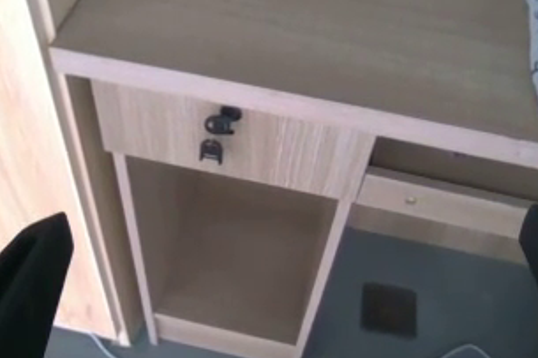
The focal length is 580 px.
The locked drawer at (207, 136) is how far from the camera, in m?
I'd estimate 0.580 meters.
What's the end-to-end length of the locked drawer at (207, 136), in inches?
About 10.9 inches.
